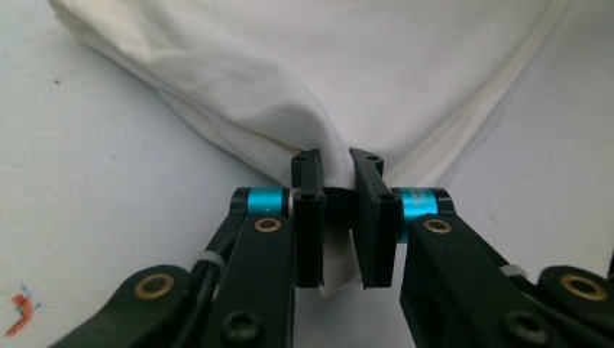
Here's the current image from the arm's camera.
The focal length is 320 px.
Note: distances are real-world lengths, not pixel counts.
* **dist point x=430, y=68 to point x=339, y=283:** 11.1 centimetres.
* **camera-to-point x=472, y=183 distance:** 13.6 centimetres.
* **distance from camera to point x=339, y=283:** 9.8 centimetres.
